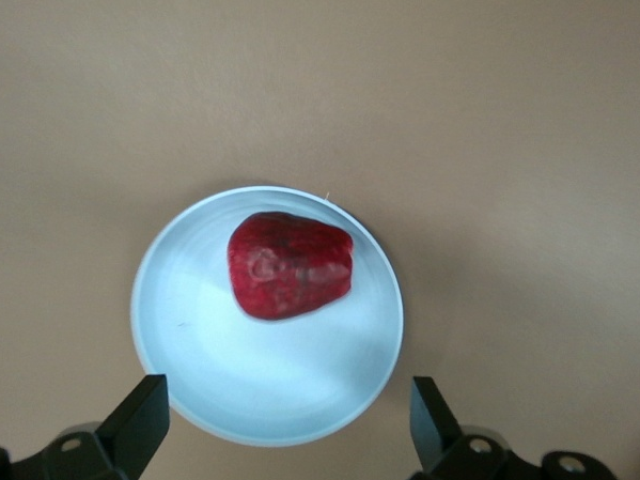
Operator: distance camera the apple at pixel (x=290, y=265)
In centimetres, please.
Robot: ~24.6 centimetres
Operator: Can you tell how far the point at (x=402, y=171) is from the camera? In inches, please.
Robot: ~12.2 inches
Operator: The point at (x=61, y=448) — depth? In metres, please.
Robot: ~0.101 metres
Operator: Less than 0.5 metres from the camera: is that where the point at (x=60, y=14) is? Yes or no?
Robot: yes
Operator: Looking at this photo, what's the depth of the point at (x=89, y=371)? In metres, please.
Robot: ~0.337 metres
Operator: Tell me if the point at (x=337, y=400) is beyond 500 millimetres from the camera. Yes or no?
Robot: no
